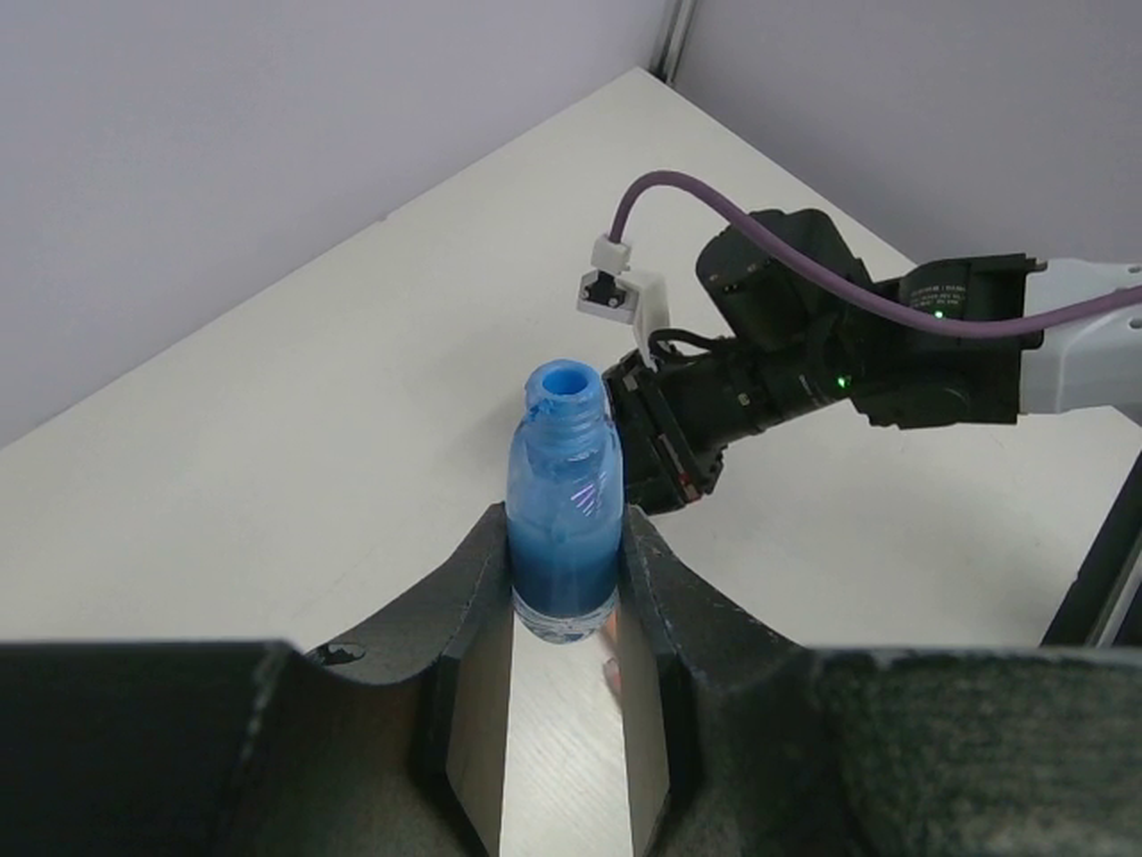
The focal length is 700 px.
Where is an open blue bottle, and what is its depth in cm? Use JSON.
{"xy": [564, 499], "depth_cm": 10.8}
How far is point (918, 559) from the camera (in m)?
0.599
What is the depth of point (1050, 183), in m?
0.684
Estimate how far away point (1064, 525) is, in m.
0.636
